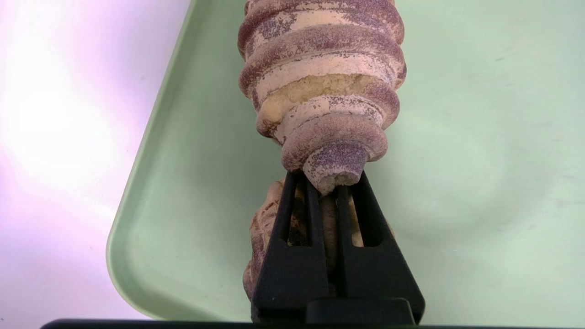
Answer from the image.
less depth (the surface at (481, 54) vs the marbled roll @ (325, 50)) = marbled roll @ (325, 50)
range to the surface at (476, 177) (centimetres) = 15.4
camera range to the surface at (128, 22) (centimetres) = 16.3
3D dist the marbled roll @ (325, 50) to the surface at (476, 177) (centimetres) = 11.4
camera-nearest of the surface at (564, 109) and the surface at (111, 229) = surface at (564, 109)
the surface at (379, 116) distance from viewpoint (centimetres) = 9.8
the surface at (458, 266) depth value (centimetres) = 15.9
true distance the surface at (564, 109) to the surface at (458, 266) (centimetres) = 9.6
